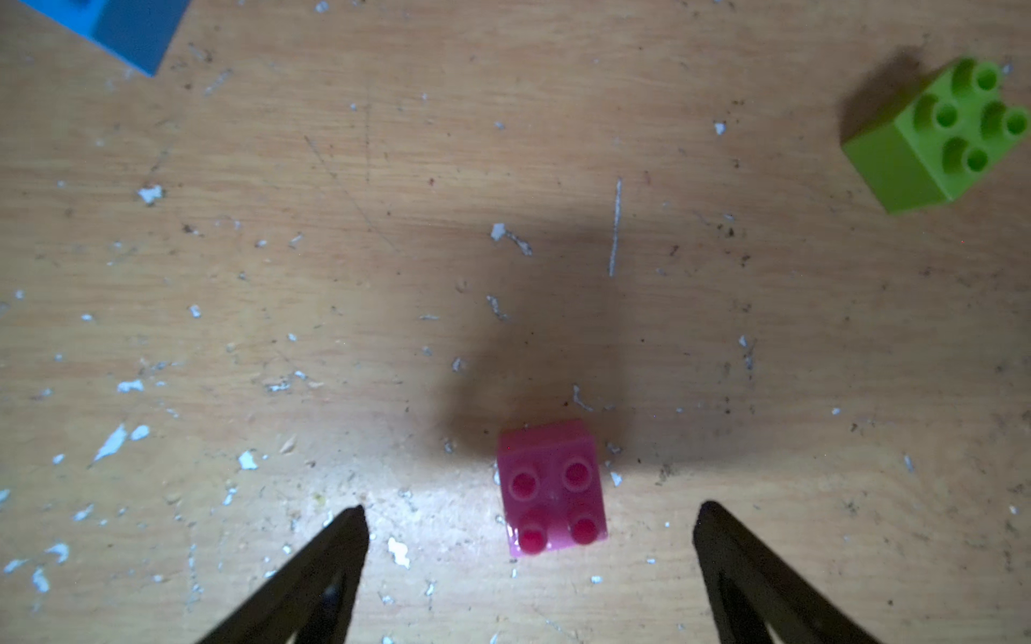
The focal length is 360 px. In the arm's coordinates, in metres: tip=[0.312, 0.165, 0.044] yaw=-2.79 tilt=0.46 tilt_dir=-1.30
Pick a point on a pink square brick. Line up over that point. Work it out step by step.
Pink square brick: at (552, 491)
Going straight down, the gripper lands at: (520, 501)
Offset right in the picture ≈ 0.010 m
Offset up in the picture ≈ 0.001 m
Picture right, in the arm's axes = (cos(yaw), sin(yaw)) = (cos(-2.79), sin(-2.79)) = (-0.939, -0.344)
Picture up, in the arm's axes = (-sin(yaw), cos(yaw)) = (0.344, -0.939)
Move = offset right × picture right + offset up × picture up = 0.010 × (-0.939, -0.344) + 0.001 × (0.344, -0.939) = (-0.009, -0.004) m
Target = tip + move = (0.312, 0.165) + (-0.009, -0.004) = (0.303, 0.161) m
Length of the move = √((-0.009)² + (-0.004)²) = 0.010 m
Lined up already (within 0.02 m)? 0.010 < 0.02, so yes
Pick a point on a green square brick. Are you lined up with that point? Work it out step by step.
Green square brick: at (937, 139)
Going straight down, the gripper lands at: (520, 501)
Offset right in the picture ≈ 0.130 m
Offset up in the picture ≈ 0.105 m
Picture right, in the arm's axes = (cos(yaw), sin(yaw)) = (cos(-2.79), sin(-2.79)) = (-0.939, -0.344)
Picture up, in the arm's axes = (-sin(yaw), cos(yaw)) = (0.344, -0.939)
Move = offset right × picture right + offset up × picture up = 0.130 × (-0.939, -0.344) + 0.105 × (0.344, -0.939) = (-0.086, -0.143) m
Target = tip + move = (0.312, 0.165) + (-0.086, -0.143) = (0.226, 0.022) m
Length of the move = √((-0.086)² + (-0.143)²) = 0.167 m
Lined up (within 0.02 m)? 0.167 ≥ 0.02, so no
